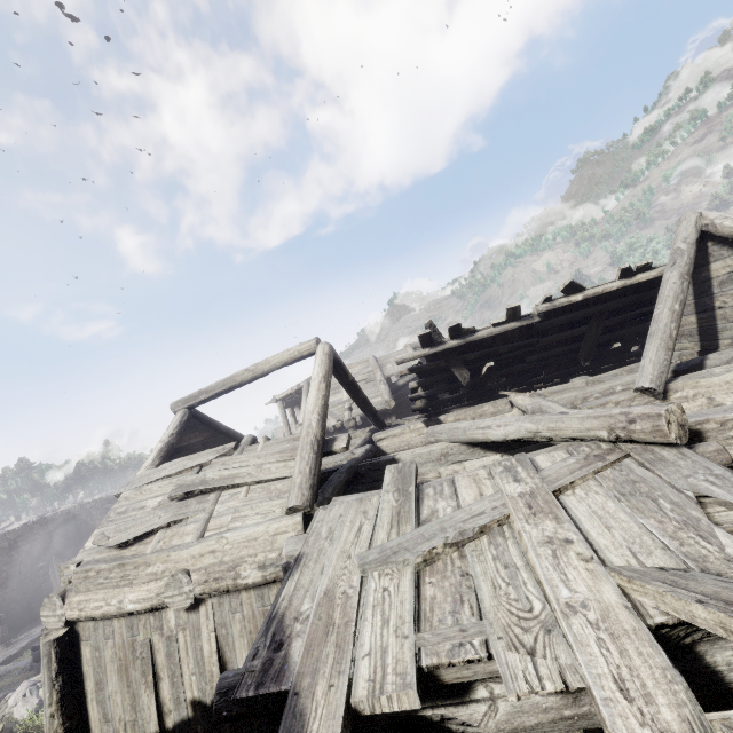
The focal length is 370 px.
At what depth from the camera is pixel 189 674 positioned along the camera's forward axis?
565cm

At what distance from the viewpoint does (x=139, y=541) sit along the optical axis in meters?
6.45

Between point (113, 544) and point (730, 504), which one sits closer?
point (730, 504)

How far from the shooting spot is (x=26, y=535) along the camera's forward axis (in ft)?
101

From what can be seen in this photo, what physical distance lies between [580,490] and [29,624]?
1637 inches

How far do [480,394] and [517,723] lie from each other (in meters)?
10.8

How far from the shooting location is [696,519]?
120 inches

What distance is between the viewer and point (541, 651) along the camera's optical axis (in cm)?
233

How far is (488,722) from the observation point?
2.66 meters

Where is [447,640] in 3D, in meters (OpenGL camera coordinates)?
(0.60, -2.03, -2.71)

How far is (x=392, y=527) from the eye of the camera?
421 cm

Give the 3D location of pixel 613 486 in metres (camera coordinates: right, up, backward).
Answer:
(2.55, -1.24, -3.79)

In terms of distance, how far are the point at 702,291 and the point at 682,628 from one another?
9535 mm

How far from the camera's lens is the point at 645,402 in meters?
6.82

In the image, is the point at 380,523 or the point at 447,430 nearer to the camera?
the point at 380,523

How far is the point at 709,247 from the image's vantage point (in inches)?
326

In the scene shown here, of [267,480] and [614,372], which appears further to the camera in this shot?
[614,372]

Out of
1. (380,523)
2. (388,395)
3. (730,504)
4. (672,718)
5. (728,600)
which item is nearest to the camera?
(672,718)

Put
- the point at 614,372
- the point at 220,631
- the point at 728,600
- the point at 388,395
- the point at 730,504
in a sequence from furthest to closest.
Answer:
the point at 388,395, the point at 614,372, the point at 220,631, the point at 730,504, the point at 728,600

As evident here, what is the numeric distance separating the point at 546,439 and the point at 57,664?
849cm

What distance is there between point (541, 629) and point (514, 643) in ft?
0.68

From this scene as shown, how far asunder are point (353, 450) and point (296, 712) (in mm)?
7335

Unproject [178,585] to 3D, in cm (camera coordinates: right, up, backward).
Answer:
(-291, -338, -565)
